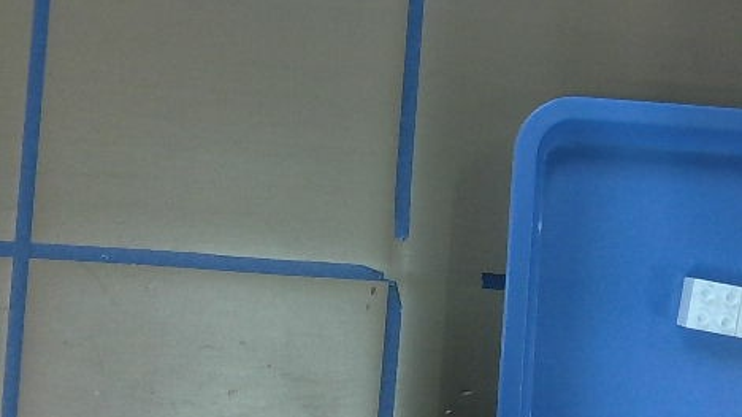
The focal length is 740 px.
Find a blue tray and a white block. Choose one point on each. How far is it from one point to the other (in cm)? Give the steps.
Blue tray: pixel (636, 416), depth: about 48.7 cm
White block: pixel (717, 308), depth: about 47.1 cm
Difference across the image: about 8.7 cm
Depth difference = 48.7 - 47.1 = 1.6 cm
Total distance = sqrt(difference across the image^2 + depth difference^2) = sqrt(8.7^2 + 1.6^2) = 8.8 cm
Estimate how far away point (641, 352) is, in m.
0.488
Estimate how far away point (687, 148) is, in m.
0.487
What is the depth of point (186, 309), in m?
0.477
